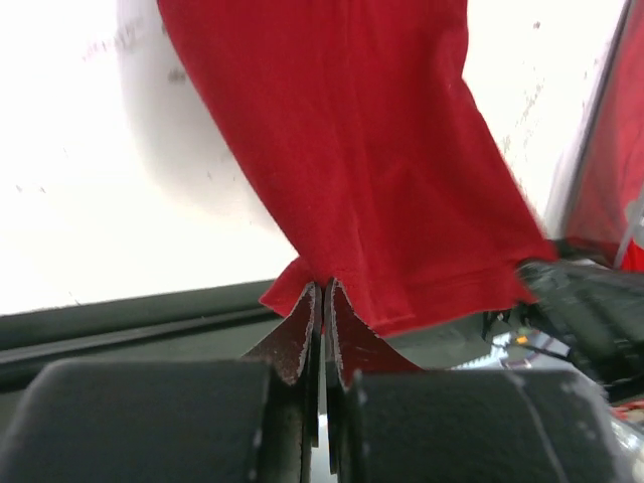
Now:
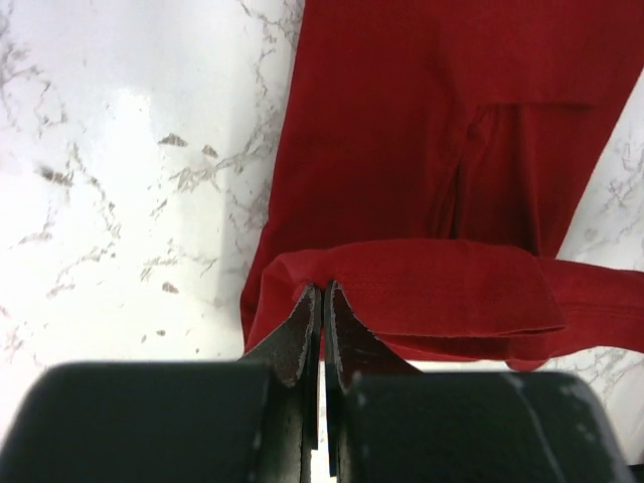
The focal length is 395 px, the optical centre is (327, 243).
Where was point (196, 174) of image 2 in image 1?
out of view
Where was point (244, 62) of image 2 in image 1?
out of view
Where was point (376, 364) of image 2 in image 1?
on the gripper
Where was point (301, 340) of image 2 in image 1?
on the gripper
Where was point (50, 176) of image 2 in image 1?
out of view
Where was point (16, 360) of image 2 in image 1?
out of view
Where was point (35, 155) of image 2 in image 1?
out of view
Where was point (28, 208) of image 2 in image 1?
out of view
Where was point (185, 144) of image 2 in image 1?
out of view
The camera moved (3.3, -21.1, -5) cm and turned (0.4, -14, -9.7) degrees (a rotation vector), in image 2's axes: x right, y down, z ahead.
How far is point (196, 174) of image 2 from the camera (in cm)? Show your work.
In image 1: out of view, so can't triangulate
Estimated depth ≈ 22.6 cm
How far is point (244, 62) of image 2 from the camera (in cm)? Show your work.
In image 1: out of view, so can't triangulate
Estimated depth ≈ 21.1 cm
